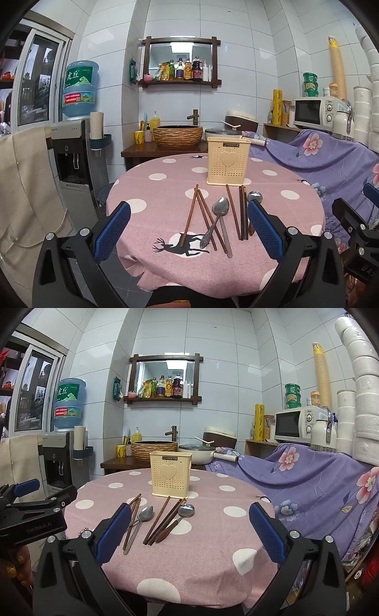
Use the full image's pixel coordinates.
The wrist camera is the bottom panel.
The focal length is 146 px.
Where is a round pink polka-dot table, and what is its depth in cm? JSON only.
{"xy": [213, 545], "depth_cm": 27.2}
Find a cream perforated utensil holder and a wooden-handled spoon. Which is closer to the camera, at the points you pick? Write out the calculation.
Cream perforated utensil holder: at (171, 476), depth ~ 49.1 cm
Wooden-handled spoon: at (186, 511), depth ~ 39.0 cm
Comparison: 39.0 < 49.1
Closer: wooden-handled spoon
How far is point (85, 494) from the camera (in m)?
0.444
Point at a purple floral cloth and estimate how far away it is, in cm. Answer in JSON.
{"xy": [308, 478], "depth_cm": 53.6}
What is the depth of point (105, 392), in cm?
92.5
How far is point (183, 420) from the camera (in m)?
1.394
